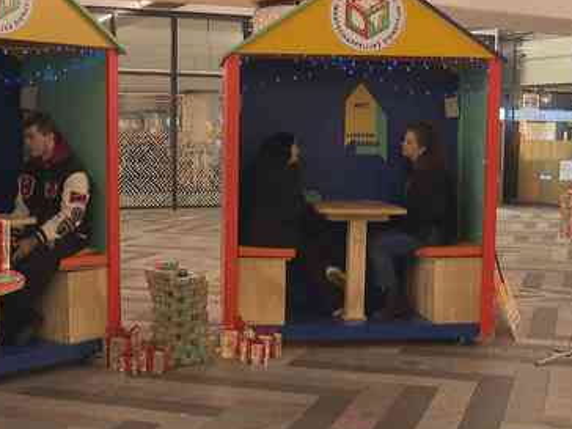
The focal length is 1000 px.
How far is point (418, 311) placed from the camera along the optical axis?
6.60m

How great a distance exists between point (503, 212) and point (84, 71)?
12.1 metres

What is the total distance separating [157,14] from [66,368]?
10796 millimetres

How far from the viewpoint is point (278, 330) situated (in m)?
6.18

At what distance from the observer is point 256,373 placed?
217 inches

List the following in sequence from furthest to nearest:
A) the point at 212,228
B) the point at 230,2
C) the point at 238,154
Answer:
the point at 212,228, the point at 230,2, the point at 238,154

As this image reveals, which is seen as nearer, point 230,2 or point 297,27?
point 297,27

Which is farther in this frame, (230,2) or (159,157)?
(159,157)

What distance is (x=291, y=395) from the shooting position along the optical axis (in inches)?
200

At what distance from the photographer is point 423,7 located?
607cm

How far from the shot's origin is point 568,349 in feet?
20.3

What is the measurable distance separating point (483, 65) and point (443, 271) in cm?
135

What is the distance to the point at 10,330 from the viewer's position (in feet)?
18.4

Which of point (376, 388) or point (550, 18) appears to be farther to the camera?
point (550, 18)

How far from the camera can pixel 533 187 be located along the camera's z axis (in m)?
18.0

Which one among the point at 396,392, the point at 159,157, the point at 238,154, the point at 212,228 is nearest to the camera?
the point at 396,392

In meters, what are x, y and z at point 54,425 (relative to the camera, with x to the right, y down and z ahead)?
(-1.06, 0.96, 4.50)

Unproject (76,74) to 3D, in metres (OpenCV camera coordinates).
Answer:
(-1.25, -0.83, 5.93)

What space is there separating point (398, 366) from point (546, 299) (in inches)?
115

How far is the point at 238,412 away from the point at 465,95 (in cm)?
306

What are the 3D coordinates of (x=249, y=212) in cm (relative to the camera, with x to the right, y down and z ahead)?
(-23, -1, 633)

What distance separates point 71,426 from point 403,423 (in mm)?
1520

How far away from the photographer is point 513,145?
58.9 ft
